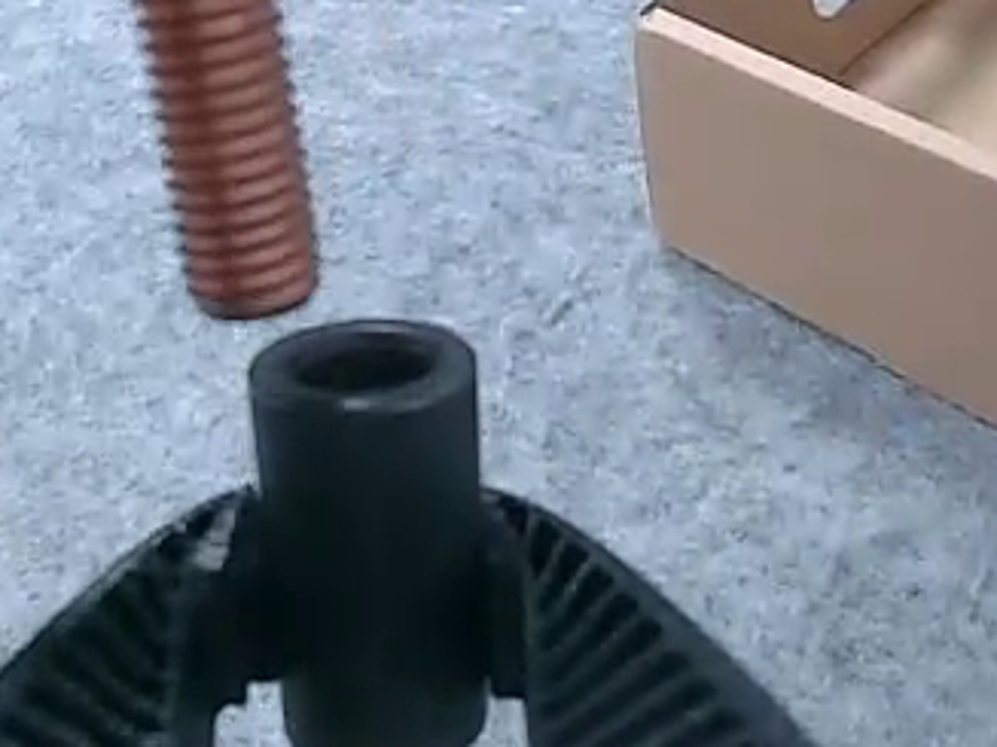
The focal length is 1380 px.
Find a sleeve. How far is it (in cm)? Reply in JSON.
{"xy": [364, 498], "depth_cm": 11.6}
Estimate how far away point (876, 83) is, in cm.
34.0
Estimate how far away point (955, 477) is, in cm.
26.6
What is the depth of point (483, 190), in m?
0.344
